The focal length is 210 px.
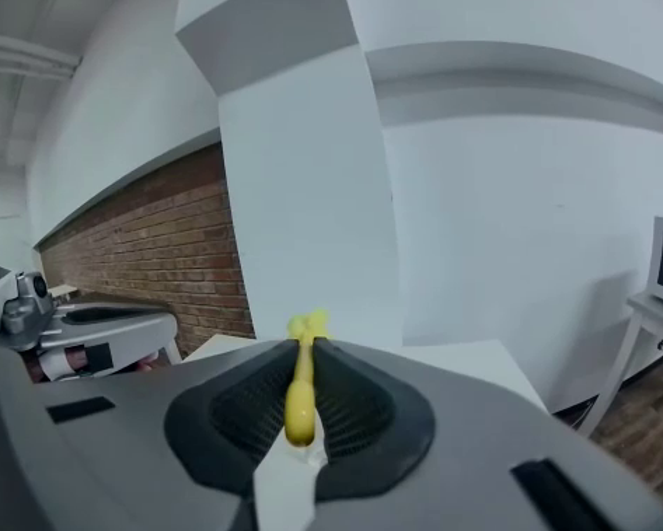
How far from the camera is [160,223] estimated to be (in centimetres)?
82.1

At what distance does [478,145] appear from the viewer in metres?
0.49

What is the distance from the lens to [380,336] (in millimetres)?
510

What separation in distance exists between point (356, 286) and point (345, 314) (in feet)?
0.26

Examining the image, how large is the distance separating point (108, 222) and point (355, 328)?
5.299 ft

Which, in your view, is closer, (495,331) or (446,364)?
(446,364)

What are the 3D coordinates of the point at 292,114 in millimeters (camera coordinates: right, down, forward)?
(-84, -346, 406)

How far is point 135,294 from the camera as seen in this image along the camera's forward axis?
3.319 feet

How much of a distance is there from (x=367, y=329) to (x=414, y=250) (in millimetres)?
273

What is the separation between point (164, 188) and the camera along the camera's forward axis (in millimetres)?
760

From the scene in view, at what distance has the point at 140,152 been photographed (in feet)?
1.90

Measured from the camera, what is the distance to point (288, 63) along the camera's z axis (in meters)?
0.36

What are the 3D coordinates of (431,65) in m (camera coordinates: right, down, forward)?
(0.294, -0.530, 0.409)

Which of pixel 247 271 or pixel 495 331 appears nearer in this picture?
pixel 247 271

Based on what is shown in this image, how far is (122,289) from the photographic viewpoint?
1.04 metres

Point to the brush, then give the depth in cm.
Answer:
(300, 387), 10.3 cm

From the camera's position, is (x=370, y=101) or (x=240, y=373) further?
(x=370, y=101)

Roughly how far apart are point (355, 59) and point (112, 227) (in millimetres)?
1593
